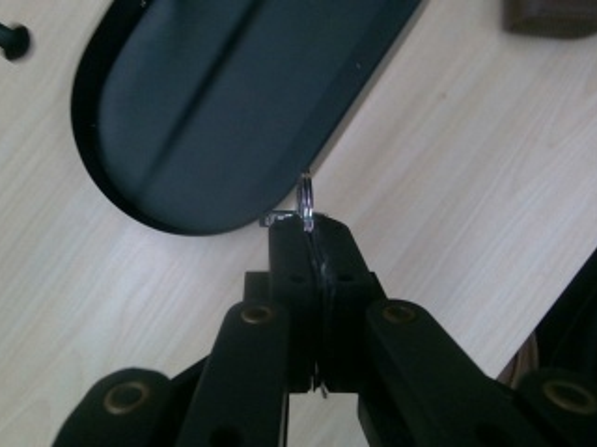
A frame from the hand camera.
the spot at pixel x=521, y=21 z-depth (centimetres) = 26.8
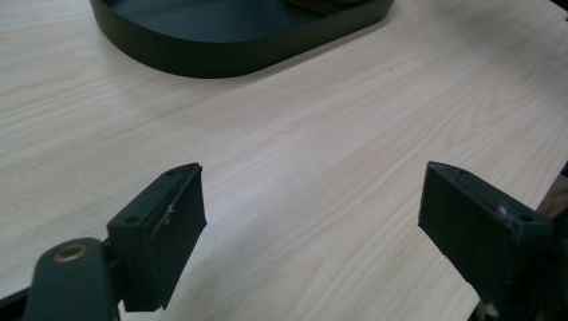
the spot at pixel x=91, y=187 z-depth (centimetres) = 14.4
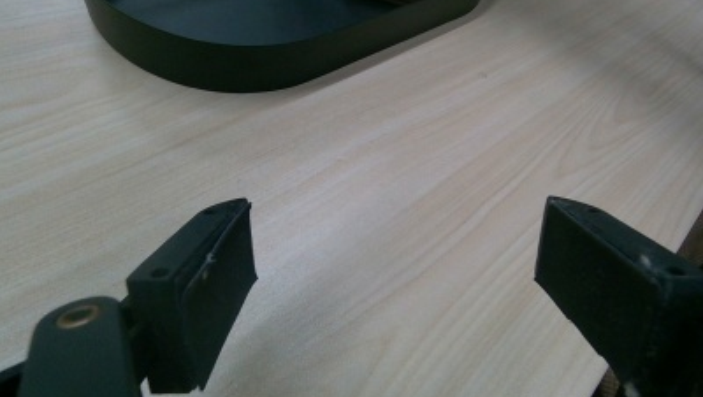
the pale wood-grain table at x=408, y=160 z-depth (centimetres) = 19.7
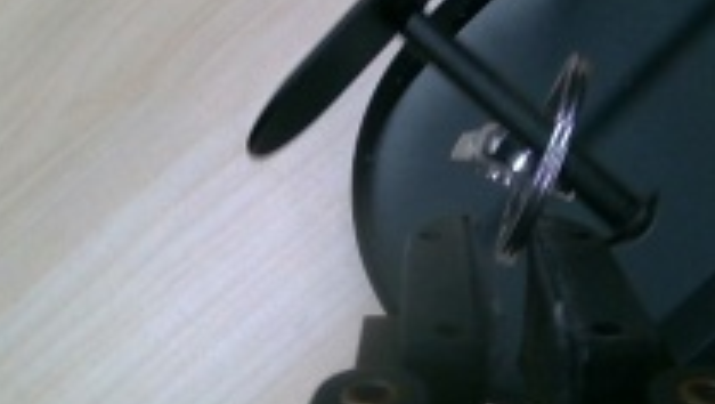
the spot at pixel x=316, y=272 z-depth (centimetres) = 27.6
